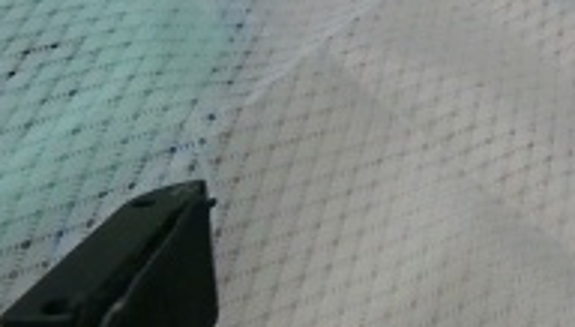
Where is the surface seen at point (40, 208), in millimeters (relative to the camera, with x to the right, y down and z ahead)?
(-66, 12, 193)

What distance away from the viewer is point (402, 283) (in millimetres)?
176

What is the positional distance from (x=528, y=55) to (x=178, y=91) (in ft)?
0.388

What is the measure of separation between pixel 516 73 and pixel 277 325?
116 mm

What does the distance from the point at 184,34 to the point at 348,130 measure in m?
0.065

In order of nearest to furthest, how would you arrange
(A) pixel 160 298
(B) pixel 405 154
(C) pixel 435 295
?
(A) pixel 160 298, (C) pixel 435 295, (B) pixel 405 154

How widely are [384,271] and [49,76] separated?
0.381 ft

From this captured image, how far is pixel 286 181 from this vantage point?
7.76 inches

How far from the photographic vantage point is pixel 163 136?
20.6cm

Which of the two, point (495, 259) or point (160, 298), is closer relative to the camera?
point (160, 298)

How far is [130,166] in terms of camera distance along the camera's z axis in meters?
0.200

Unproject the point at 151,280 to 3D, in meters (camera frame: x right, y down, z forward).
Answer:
(-0.016, 0.014, 0.081)

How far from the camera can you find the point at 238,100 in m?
0.214

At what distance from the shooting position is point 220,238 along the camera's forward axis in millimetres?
189

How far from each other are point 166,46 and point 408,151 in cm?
8.6

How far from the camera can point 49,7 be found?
223 millimetres

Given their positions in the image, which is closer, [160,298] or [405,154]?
[160,298]

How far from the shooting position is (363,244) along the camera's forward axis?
0.183 metres

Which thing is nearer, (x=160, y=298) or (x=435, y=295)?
(x=160, y=298)

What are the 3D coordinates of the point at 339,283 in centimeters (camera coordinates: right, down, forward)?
(1.5, 3.3, 17.8)

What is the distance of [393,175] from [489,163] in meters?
0.030

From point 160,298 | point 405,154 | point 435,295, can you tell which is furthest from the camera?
point 405,154

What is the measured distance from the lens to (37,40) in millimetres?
215
